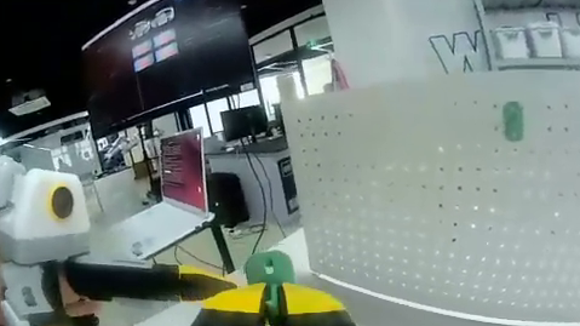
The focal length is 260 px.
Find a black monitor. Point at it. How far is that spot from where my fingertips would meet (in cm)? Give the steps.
Where the fingertips would meet: pixel (291, 268), depth ~ 12.8 cm
Black monitor: pixel (247, 121), depth ~ 300.7 cm
Forward = object depth - fingertip depth = 300.7 - 12.8 = 287.9 cm
Right of the fingertips ~ -27.6 cm
Down from the fingertips ~ -55.5 cm
Straight-line distance = sqrt(forward**2 + right**2 + down**2) = sqrt(287.9**2 + (-27.6)**2 + (-55.5)**2) = 294.5 cm
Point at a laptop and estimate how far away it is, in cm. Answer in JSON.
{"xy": [155, 229], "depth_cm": 68.2}
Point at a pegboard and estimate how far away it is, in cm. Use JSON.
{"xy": [438, 215], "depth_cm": 29.0}
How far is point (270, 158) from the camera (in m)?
2.46
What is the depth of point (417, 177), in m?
0.30
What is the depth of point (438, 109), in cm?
25.7
